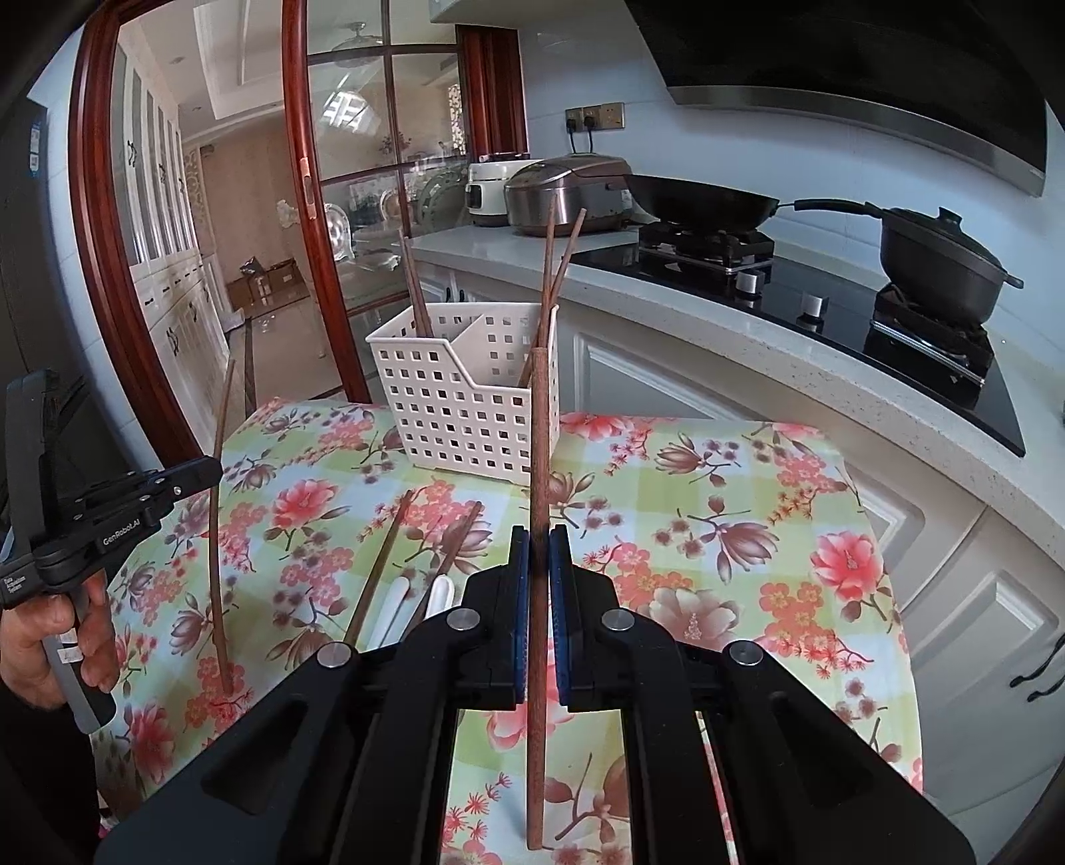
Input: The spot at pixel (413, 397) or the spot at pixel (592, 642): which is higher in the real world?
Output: The spot at pixel (592, 642) is higher.
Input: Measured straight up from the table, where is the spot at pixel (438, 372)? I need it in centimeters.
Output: It's 11.4 centimeters up.
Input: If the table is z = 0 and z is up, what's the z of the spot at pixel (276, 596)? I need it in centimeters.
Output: It's 0.0 centimeters up.
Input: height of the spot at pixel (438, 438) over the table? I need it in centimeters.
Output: Its height is 4.3 centimeters.
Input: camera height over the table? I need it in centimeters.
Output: It's 26.4 centimeters up.
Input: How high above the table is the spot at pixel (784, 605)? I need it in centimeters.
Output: Its height is 0.0 centimeters.
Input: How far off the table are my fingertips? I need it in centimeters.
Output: The drop is 15.6 centimeters.
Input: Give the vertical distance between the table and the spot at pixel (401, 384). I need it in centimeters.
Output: It's 10.1 centimeters up.
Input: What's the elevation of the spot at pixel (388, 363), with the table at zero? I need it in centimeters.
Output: Its height is 12.2 centimeters.
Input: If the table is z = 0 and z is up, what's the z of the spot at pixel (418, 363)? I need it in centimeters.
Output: It's 12.3 centimeters up.
